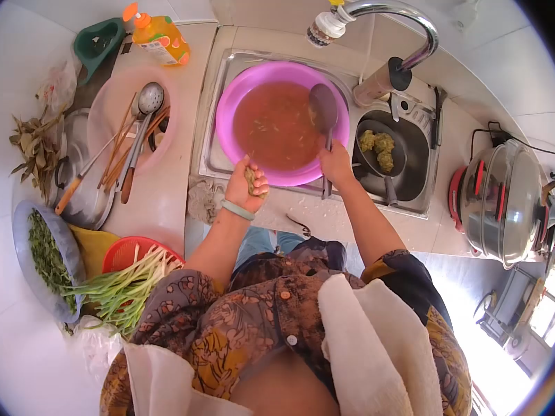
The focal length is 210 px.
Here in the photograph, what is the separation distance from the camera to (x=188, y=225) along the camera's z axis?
548 mm

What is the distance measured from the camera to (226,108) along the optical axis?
1.663 ft

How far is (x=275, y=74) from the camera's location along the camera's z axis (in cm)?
52.2

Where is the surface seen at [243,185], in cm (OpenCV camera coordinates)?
(-6.6, -4.5, 41.5)

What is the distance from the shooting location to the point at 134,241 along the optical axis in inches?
20.22

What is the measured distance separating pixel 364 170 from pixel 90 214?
0.92 m

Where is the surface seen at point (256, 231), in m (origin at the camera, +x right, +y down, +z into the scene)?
(-0.086, 0.097, 0.893)

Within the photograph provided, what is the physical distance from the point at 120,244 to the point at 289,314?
0.54m

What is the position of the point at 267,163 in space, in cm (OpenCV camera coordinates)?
(-2.8, -12.6, 59.8)

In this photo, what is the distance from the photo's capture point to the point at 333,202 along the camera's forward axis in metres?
0.56

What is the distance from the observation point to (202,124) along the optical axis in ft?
1.67

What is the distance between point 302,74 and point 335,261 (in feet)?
1.62

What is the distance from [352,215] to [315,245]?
14.9cm

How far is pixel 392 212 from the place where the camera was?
565mm

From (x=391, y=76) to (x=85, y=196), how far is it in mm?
865

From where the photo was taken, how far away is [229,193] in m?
0.41

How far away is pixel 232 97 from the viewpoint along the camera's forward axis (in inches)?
19.67
